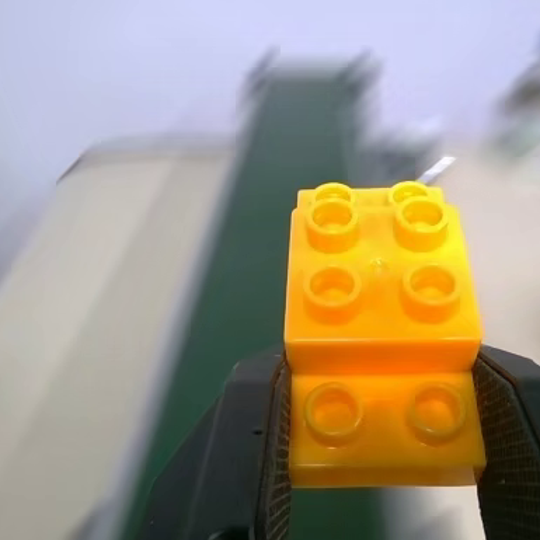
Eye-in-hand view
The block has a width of 3.2 centimetres.
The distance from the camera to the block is 9.2 centimetres.
